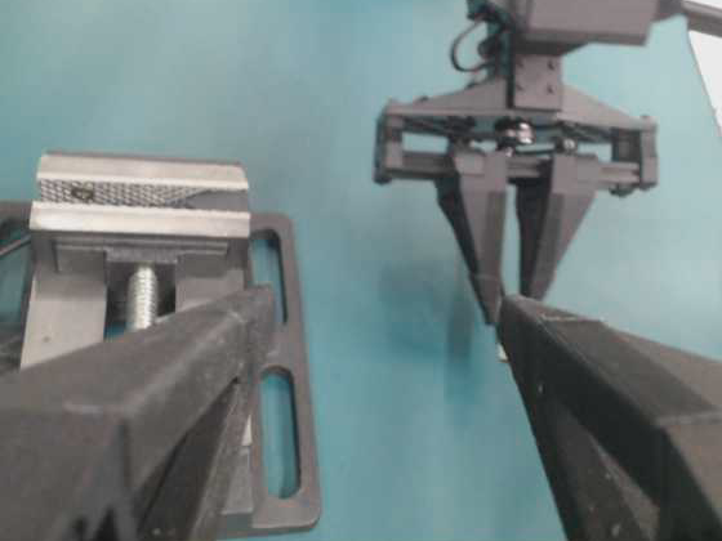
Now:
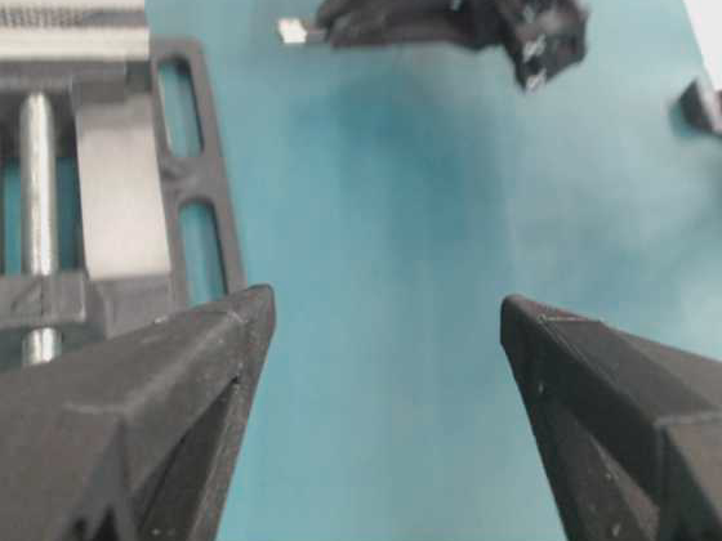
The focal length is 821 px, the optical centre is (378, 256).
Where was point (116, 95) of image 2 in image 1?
[215, 269]
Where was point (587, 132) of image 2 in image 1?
[648, 321]
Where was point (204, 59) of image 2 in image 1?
[292, 234]
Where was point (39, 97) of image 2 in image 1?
[147, 268]
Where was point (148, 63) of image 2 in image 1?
[247, 241]
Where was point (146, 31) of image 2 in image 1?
[247, 213]
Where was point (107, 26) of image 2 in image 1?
[213, 207]
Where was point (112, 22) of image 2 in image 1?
[218, 203]
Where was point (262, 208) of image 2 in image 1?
[337, 379]
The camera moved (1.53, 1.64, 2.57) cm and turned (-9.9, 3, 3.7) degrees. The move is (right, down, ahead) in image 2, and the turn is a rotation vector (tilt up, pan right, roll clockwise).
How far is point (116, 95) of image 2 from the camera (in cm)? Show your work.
In image 1: (215, 269)
Lens distortion: small
Without the rotation = (215, 269) rotated by (9.9, -3, -3.7) degrees = (164, 138)
Parallax in x = 164 − 116 = 48 px
Pixels from centre = 164 − 378 = -214 px
Depth = (focal length × move right − pixels from centre × move ahead) ÷ parallax = (821 × 1.53 − (-214) × 2.57) ÷ 48 = (1256.13 − (-549.98)) ÷ 48 = 1806.11 ÷ 48 = 37.6 cm
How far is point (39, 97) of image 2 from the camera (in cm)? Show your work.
In image 1: (147, 268)
Lens distortion: small
Without the rotation = (147, 268) rotated by (9.9, -3, -3.7) degrees = (94, 141)
Parallax in x = 94 − 39 = 55 px
Pixels from centre = 94 − 378 = -284 px
Depth = (focal length × move right − pixels from centre × move ahead) ÷ parallax = (821 × 1.53 − (-284) × 2.57) ÷ 55 = (1256.13 − (-729.88)) ÷ 55 = 1986.01 ÷ 55 = 36.1 cm
